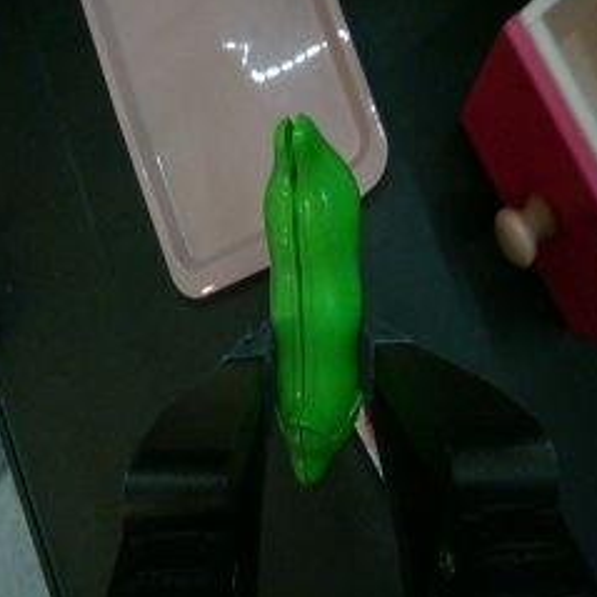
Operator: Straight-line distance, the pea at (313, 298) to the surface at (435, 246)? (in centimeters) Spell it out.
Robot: Fifteen centimetres.
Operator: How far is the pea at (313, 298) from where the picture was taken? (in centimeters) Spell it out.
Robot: Eleven centimetres.
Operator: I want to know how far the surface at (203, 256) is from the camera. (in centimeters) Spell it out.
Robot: Twenty-five centimetres.
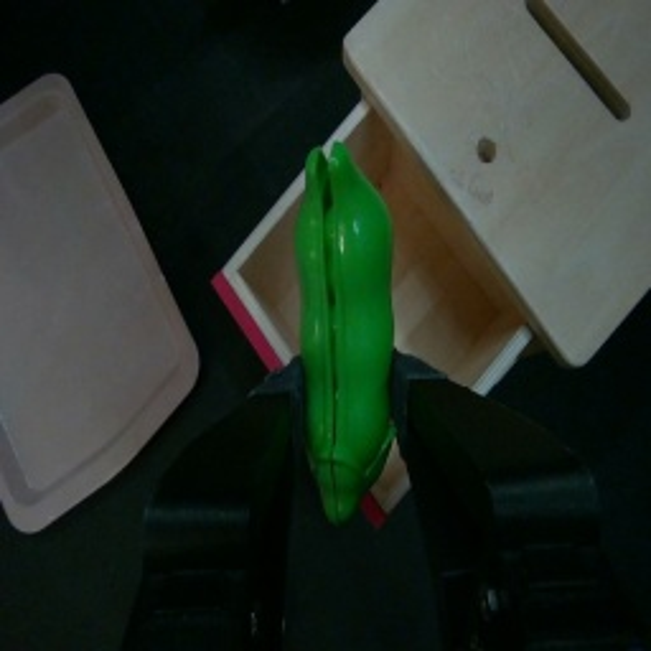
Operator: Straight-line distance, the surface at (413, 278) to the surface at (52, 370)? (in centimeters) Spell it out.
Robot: Twenty-five centimetres.
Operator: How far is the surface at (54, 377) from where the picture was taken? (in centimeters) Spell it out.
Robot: Twenty-seven centimetres.
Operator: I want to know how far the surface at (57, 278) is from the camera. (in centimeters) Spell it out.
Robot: Twenty-eight centimetres.
